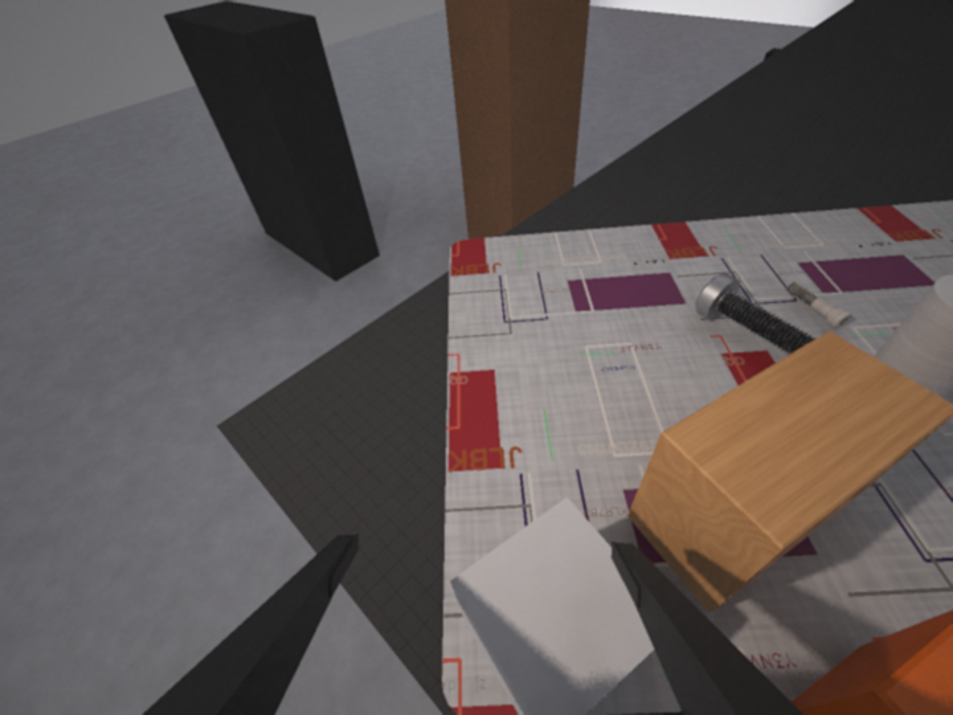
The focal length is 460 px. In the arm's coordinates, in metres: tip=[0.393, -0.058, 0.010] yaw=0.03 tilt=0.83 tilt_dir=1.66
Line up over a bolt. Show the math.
Bolt: at (748, 314)
Spot straight below the gripper: (486, 563)
Offset right in the image: about 0.159 m
Offset up in the image: about 0.160 m
Image right, in the arm's axes = (cos(yaw), sin(yaw)) = (cos(0.03), sin(0.03)) = (1.000, 0.030)
Image up, in the arm's axes = (-sin(yaw), cos(yaw)) = (-0.030, 1.000)
Move = offset right * image right + offset up * image up = 0.159 * (1.000, 0.030) + 0.160 * (-0.030, 1.000) = (0.154, 0.165) m
Goal = tip + move = (0.393, -0.058) + (0.154, 0.165) = (0.547, 0.107) m
Distance to move = sqrt(0.154^2 + 0.165^2) = 0.226 m
Already lined up (within 0.02 m)? 0.226 >= 0.02, so no
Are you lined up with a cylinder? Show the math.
Cylinder: at (925, 340)
Spot straight below the gripper: (486, 563)
Offset right in the image: about 0.205 m
Offset up in the image: about 0.101 m
Image right, in the arm's axes = (cos(yaw), sin(yaw)) = (cos(0.03), sin(0.03)) = (1.000, 0.030)
Image up, in the arm's axes = (-sin(yaw), cos(yaw)) = (-0.030, 1.000)
Move = offset right * image right + offset up * image up = 0.205 * (1.000, 0.030) + 0.101 * (-0.030, 1.000) = (0.202, 0.107) m
Goal = tip + move = (0.393, -0.058) + (0.202, 0.107) = (0.595, 0.049) m
Distance to move = sqrt(0.202^2 + 0.107^2) = 0.229 m
Lined up (within 0.02 m)? 0.229 >= 0.02, so no
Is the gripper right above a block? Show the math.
Block: at (777, 462)
Spot straight below the gripper: (486, 563)
Offset right in the image: about 0.101 m
Offset up in the image: about 0.026 m
Image right, in the arm's axes = (cos(yaw), sin(yaw)) = (cos(0.03), sin(0.03)) = (1.000, 0.030)
Image up, in the arm's axes = (-sin(yaw), cos(yaw)) = (-0.030, 1.000)
Move = offset right * image right + offset up * image up = 0.101 * (1.000, 0.030) + 0.026 * (-0.030, 1.000) = (0.100, 0.029) m
Goal = tip + move = (0.393, -0.058) + (0.100, 0.029) = (0.493, -0.029) m
Distance to move = sqrt(0.100^2 + 0.029^2) = 0.104 m
Lined up (within 0.02 m)? 0.104 >= 0.02, so no
